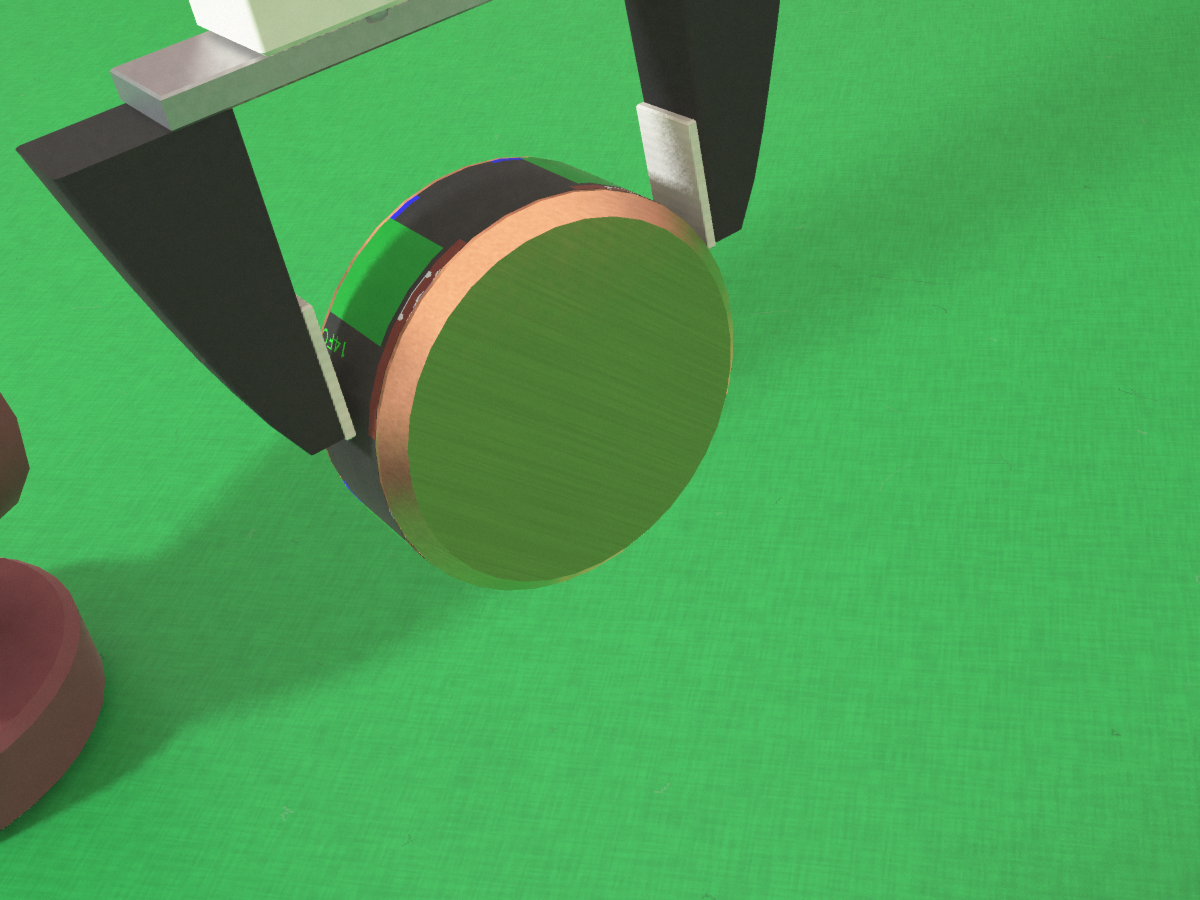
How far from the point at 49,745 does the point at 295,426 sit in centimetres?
29.1

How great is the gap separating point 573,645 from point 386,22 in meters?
0.324

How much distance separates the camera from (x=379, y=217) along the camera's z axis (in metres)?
0.830

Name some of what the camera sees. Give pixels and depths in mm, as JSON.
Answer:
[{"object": "can", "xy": [527, 369], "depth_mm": 284}]

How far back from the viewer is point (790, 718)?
1.627ft

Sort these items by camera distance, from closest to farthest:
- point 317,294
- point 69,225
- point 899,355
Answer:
point 899,355 < point 317,294 < point 69,225

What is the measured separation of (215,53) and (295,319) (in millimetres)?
46

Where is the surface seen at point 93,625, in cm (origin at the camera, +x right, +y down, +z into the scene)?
(-19.7, 6.8, 58.2)

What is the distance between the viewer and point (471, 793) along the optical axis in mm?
489

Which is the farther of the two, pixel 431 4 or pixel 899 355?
pixel 899 355

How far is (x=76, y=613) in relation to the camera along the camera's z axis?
21.25 inches

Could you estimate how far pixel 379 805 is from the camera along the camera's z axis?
0.490 m

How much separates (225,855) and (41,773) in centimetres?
7.5

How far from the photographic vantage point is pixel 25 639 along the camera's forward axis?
1.728ft

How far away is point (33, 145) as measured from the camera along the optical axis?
241 millimetres

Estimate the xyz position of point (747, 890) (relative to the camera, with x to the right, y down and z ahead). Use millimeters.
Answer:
(44, 131, 444)

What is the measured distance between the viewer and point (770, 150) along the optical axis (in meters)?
0.831

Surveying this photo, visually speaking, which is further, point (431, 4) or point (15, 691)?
point (15, 691)
